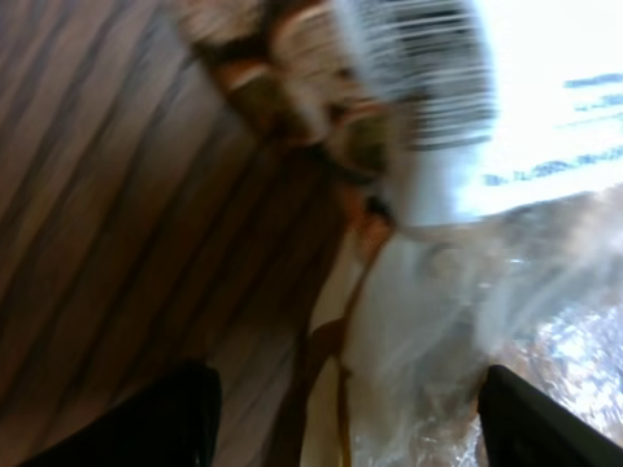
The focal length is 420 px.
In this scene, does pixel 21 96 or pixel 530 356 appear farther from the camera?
pixel 530 356

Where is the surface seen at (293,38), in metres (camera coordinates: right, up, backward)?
(-0.003, 0.039, -0.085)

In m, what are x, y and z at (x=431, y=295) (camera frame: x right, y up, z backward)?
(0.028, -0.014, -0.097)

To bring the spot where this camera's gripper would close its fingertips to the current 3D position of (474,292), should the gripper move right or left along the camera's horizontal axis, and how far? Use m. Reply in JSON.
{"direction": "right", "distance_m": 0.032}

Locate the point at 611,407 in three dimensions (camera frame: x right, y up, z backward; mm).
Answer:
(90, -52, -118)

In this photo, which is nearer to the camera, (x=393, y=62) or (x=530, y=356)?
(x=393, y=62)

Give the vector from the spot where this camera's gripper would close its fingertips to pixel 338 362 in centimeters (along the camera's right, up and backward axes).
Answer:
(0.0, 0.2, -0.9)

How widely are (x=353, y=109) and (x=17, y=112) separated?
67 mm

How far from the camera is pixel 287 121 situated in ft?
0.309

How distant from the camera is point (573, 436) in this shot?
0.195 feet

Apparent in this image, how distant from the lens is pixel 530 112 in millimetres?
83

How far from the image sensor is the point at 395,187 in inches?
3.56

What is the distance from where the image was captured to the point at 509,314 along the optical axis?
0.104 metres

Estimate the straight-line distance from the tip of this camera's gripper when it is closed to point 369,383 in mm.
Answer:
11

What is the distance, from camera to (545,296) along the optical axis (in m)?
0.107

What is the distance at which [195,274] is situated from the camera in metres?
0.100

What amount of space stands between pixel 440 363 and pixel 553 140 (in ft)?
0.190

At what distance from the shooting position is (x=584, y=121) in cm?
8.5

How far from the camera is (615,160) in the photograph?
9.0cm

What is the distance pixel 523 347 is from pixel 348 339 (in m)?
0.049

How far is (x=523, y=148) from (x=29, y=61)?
3.97 inches

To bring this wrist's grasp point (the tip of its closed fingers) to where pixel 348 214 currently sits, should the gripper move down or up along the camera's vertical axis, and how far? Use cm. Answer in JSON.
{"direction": "up", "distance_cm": 3.8}

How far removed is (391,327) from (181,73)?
0.241ft

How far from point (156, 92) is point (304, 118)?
1.25 inches
